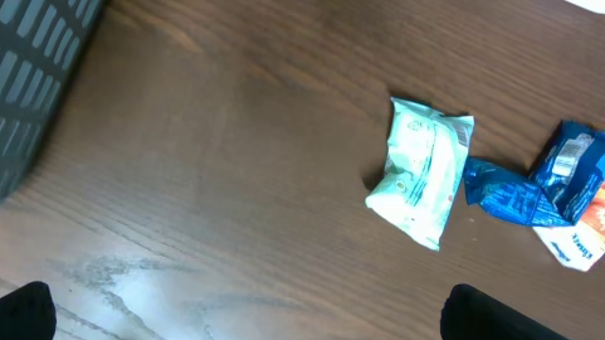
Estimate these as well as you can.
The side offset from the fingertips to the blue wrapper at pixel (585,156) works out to 0.300 m to the right.
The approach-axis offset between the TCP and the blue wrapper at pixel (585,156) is 0.252 m.
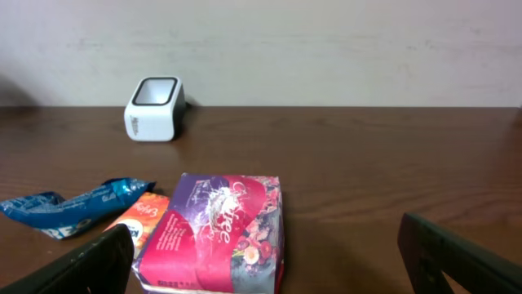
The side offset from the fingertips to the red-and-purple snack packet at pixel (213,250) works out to 0.038 m to the left.
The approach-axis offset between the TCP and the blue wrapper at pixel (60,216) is 0.145 m.
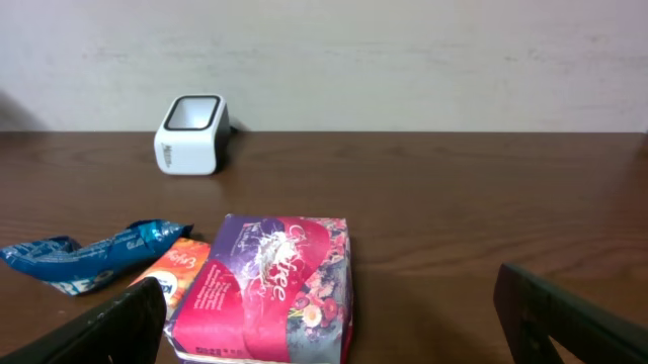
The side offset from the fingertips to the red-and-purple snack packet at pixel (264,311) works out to 0.038 m to the left.
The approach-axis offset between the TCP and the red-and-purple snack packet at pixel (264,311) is 0.090 m.
